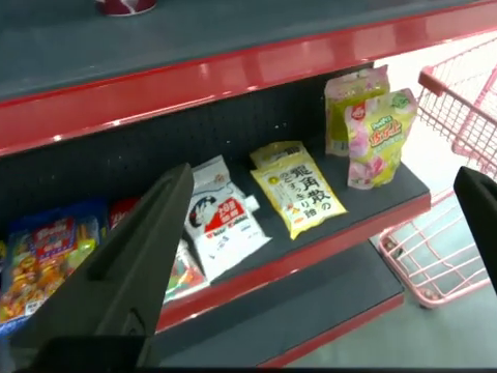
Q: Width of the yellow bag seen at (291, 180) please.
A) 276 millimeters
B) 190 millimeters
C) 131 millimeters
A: C
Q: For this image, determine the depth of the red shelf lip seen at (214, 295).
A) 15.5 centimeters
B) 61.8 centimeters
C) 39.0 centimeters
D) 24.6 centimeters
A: B
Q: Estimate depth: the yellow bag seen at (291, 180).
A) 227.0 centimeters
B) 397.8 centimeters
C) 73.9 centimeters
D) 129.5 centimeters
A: C
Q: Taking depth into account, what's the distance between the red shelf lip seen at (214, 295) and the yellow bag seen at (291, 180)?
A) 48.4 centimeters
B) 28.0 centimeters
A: B
